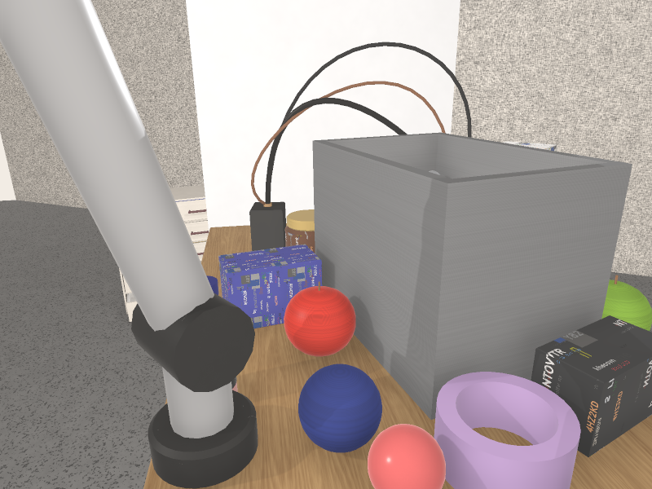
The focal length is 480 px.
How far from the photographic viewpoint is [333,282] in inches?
24.61

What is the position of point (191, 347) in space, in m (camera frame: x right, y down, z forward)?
(-0.093, 0.071, 0.326)

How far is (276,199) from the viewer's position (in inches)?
42.77

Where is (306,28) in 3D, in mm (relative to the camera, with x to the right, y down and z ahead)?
(-41, -445, 979)

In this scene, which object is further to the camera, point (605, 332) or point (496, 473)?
point (605, 332)

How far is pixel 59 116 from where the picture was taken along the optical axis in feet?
0.846

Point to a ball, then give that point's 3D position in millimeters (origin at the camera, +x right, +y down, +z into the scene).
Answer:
(406,460), at (55, 147, 325)

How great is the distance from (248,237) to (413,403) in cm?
56.8

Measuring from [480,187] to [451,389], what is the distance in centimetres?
17.1

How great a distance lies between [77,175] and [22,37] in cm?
7.5

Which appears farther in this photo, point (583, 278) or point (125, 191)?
point (583, 278)

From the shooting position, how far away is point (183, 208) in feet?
7.642

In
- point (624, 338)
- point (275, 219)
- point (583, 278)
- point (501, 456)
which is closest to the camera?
point (501, 456)

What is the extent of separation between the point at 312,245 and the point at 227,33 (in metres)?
0.536

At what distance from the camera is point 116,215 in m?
0.288

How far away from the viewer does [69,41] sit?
0.244 m

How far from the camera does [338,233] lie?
58.6 centimetres

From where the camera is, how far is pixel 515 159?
0.548m

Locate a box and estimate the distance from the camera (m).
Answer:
(268,280), 0.586 m
